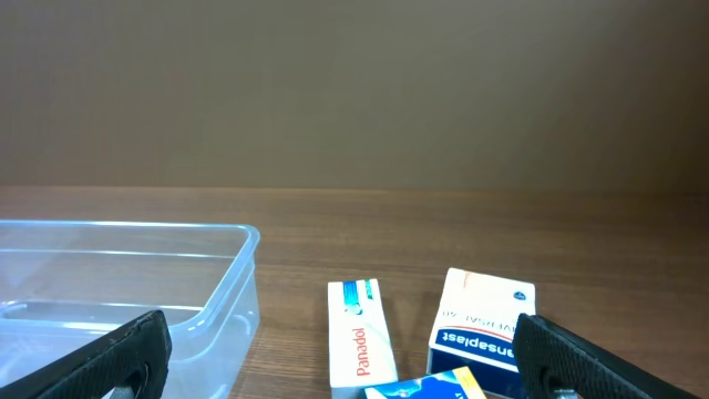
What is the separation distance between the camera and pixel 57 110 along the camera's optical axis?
627 millimetres

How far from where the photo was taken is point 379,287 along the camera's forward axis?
0.399 m

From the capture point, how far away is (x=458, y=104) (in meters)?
0.561

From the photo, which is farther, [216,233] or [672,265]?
[672,265]

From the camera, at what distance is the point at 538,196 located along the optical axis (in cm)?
59.6

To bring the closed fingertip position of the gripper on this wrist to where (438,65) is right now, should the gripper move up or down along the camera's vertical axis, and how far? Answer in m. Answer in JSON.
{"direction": "up", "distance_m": 0.233}

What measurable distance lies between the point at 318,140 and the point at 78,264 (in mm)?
371

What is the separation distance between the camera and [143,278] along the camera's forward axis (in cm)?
36.1

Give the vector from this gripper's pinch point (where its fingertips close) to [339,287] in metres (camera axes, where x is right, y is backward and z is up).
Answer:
(-0.012, -0.276, -0.057)

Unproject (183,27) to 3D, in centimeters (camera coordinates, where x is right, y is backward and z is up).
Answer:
(-25.7, -54.6, 26.2)

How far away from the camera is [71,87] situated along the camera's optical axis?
0.606 meters

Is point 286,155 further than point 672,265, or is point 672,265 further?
point 286,155

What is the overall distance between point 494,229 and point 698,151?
1.203ft

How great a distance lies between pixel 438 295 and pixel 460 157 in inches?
11.35

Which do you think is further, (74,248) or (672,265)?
(672,265)

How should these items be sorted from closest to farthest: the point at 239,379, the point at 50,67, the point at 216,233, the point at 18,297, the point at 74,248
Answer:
the point at 239,379 < the point at 216,233 < the point at 74,248 < the point at 18,297 < the point at 50,67

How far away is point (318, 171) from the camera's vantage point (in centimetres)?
63.4

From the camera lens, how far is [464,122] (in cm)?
57.3

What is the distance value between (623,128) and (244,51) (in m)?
0.600

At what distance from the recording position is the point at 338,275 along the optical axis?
16.60 inches

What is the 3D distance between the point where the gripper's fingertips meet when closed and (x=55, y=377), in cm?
6.1

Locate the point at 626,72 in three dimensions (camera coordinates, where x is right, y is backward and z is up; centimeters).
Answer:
(40.1, -51.9, 18.3)

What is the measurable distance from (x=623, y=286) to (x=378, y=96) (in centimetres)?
40.3

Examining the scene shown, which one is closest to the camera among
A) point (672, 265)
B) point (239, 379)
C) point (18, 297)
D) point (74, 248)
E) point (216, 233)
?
point (239, 379)

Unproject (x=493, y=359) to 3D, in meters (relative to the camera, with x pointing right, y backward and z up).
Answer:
(0.108, -0.271, -0.123)

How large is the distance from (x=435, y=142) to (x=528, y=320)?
0.525m

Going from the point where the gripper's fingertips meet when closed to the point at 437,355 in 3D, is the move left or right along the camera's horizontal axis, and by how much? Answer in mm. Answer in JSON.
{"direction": "right", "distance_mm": 69}
